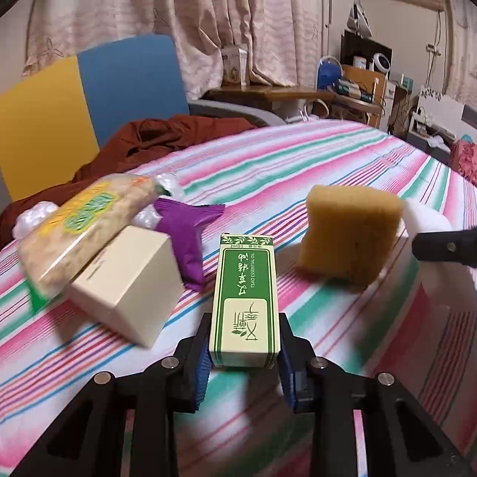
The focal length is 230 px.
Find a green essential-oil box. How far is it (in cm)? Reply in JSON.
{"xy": [245, 296], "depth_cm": 10.5}
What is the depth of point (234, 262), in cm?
11.9
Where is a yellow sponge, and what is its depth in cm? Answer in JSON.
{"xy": [350, 233], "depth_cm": 12.3}
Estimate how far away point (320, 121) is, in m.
0.46
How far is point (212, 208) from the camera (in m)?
0.16
